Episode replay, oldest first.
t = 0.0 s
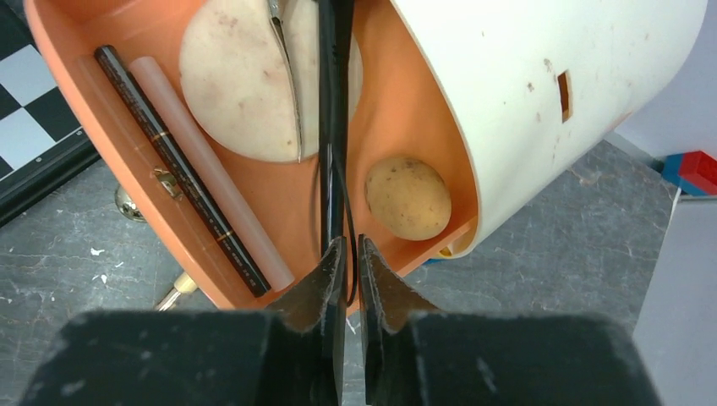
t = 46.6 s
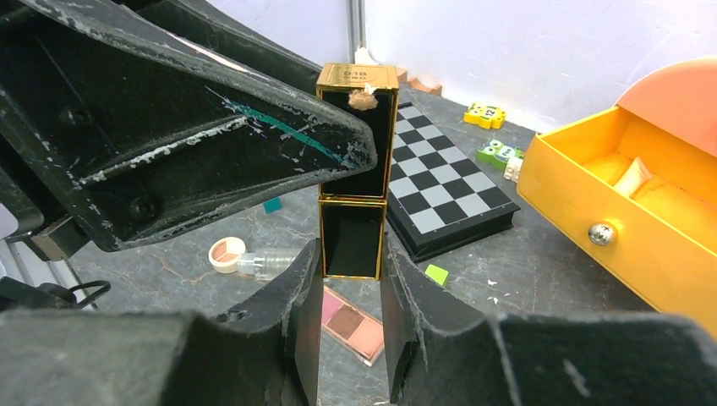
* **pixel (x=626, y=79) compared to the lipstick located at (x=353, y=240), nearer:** The lipstick located at (x=353, y=240).
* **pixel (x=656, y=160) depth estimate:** 42 centimeters.
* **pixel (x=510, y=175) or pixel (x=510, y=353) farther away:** Pixel (x=510, y=175).
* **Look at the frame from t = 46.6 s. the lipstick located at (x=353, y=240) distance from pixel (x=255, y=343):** 9 centimeters.
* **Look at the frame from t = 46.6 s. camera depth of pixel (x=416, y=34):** 78 centimeters.
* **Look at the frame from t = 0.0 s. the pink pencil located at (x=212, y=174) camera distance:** 17 centimeters.
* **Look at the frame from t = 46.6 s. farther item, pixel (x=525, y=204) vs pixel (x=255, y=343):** Pixel (x=525, y=204).
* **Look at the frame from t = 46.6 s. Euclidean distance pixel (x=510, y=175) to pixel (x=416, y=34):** 39 centimeters.
